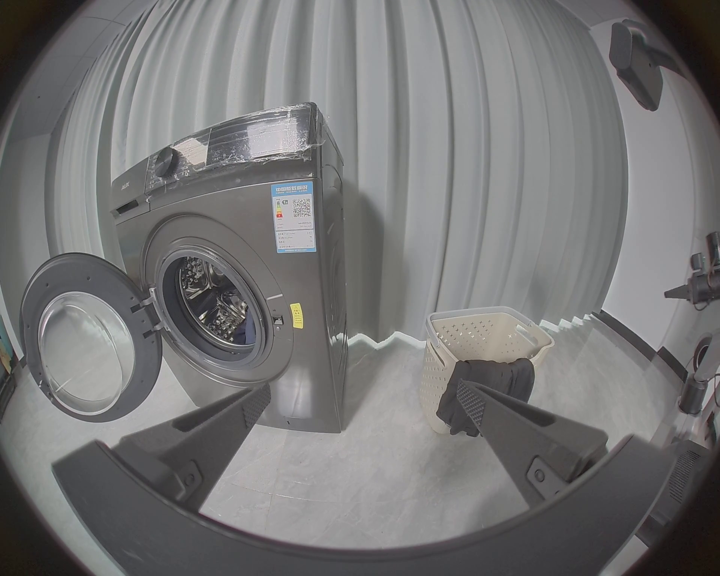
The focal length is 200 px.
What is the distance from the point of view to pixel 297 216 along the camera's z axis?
284 mm

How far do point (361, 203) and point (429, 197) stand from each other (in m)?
0.288

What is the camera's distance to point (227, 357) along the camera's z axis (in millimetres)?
455

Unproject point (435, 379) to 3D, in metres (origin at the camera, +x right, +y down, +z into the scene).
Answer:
(0.223, 0.269, 0.514)

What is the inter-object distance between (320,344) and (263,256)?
0.204 meters

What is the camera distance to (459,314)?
0.623 meters

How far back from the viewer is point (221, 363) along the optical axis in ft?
1.424

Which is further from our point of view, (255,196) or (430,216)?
(430,216)

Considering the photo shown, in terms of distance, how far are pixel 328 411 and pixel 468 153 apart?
109.5cm

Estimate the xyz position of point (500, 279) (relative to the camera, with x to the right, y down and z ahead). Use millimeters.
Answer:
(726, -43, 867)

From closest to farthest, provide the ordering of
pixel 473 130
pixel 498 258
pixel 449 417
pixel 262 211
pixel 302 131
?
pixel 302 131
pixel 262 211
pixel 449 417
pixel 473 130
pixel 498 258

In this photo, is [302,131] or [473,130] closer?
[302,131]

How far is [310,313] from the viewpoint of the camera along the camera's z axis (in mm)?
355

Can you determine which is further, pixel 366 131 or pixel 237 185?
pixel 366 131

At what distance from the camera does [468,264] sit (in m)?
0.840

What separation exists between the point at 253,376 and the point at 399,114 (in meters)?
1.045

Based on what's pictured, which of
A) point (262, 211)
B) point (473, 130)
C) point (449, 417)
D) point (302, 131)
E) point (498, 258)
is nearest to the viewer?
point (302, 131)

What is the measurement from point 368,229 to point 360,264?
16.5 cm

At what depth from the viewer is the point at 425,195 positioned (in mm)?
757

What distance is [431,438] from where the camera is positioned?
527mm

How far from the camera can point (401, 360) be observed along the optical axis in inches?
34.95

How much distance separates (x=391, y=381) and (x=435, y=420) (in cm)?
26.9

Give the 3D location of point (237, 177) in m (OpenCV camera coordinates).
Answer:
(-0.197, -0.177, 0.255)
